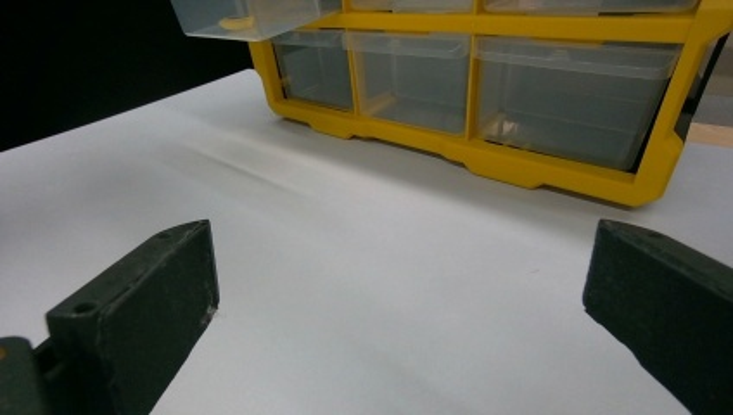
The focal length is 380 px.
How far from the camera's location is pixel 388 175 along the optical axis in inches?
12.77

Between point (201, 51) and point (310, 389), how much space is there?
1.193m

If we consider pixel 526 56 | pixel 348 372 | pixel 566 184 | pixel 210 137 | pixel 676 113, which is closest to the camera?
pixel 348 372

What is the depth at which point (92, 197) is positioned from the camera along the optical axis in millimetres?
351

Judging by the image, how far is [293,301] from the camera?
21.8cm

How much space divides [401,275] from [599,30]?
0.182 meters

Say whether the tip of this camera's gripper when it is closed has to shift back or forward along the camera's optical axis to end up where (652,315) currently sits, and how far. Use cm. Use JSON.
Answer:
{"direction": "back", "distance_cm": 4.0}

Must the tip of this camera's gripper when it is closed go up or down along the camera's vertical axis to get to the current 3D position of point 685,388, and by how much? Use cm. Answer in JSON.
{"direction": "down", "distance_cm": 2.6}

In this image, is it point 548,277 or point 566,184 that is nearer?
point 548,277

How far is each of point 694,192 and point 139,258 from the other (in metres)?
0.336

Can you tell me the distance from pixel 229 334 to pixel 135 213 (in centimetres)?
17.9

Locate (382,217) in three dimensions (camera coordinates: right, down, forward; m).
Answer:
(0.013, 0.007, 0.275)

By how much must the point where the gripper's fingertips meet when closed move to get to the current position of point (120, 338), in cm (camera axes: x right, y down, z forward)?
(-4.8, 1.4, -5.3)

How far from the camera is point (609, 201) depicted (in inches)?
10.25

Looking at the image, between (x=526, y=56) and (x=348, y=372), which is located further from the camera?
(x=526, y=56)

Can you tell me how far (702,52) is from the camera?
0.192m

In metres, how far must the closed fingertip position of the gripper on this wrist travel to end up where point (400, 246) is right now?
0.137

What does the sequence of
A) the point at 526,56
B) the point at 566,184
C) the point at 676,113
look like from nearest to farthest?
the point at 676,113, the point at 526,56, the point at 566,184

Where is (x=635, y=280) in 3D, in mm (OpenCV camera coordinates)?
(54, 15, 75)

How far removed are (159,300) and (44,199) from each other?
0.394 m

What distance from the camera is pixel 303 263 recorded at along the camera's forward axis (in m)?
0.244

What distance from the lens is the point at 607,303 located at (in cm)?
8.1

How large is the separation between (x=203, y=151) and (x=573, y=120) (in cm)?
35.5

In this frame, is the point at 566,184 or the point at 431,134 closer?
the point at 566,184

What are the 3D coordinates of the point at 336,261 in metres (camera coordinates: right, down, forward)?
(-0.019, 0.035, 0.242)

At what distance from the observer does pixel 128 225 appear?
0.997 feet

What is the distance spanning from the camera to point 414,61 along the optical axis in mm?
311
